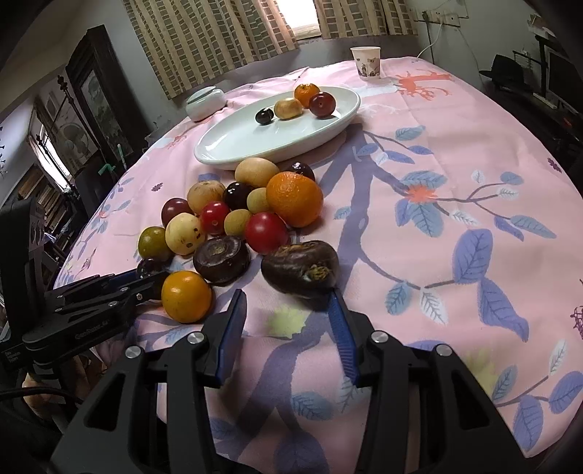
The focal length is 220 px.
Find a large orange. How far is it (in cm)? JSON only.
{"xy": [294, 196], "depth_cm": 15.3}
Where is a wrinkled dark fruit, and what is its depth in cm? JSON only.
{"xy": [306, 270], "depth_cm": 11.1}
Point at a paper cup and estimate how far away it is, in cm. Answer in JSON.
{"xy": [367, 56], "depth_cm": 35.8}
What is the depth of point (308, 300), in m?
0.137
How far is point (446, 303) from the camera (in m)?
0.099
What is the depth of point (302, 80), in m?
0.528
